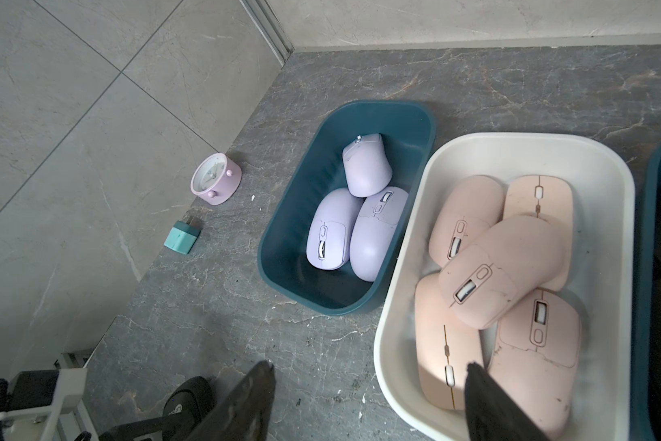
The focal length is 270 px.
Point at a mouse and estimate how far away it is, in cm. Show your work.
Pixel: (471, 211)
Opposite edges: (429, 241), (499, 184)
Span in pixels = sqrt((499 - 429)^2 + (241 - 184)^2) = 90 px
Physical span ≈ 9.2 cm
Distance from the camera = focal length * physical span / span in pixels = 270 * 9.2 / 90 = 27.6 cm
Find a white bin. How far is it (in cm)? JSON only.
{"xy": [505, 156], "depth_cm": 27.0}
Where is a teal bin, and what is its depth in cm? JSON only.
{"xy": [333, 292], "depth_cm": 32.8}
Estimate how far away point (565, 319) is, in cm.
21.4
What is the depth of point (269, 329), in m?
0.346
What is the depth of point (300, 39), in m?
0.627
